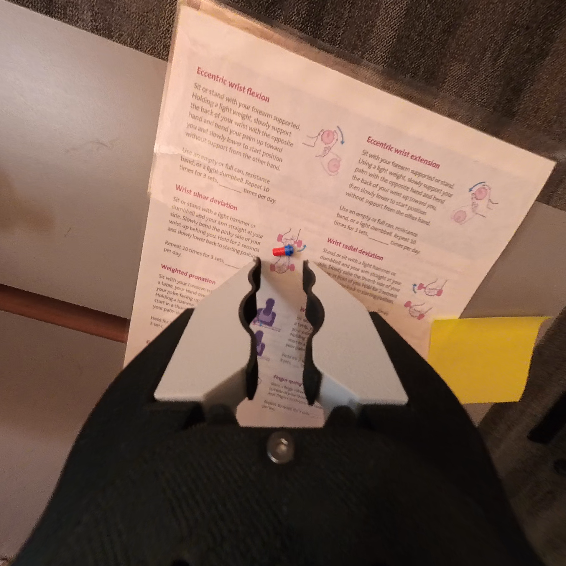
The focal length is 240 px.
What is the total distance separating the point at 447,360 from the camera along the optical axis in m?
0.175

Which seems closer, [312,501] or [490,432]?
[312,501]

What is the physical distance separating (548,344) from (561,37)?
3.361 feet

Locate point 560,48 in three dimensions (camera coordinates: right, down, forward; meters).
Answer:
(0.702, -0.594, 0.600)

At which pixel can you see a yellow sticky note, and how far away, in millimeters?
(480, 358), 174 millimeters

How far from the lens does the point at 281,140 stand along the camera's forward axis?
0.437ft

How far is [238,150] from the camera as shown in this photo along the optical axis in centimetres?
13.5

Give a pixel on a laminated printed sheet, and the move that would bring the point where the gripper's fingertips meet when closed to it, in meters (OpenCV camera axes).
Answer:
(275, 153), offset (-0.004, -0.059, -0.018)

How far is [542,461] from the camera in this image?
1183 mm

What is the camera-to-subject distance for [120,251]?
0.154 m

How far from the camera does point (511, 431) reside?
44.63 inches

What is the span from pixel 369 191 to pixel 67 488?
163 mm

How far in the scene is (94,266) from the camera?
15.7 centimetres

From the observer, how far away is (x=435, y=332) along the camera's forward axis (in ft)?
0.552

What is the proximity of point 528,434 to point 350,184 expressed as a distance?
5.546ft

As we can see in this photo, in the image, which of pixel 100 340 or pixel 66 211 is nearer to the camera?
pixel 66 211

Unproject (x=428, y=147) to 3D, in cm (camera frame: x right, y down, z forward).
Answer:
(8.2, -7.6, 13.3)

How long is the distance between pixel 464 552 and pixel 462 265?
0.508ft
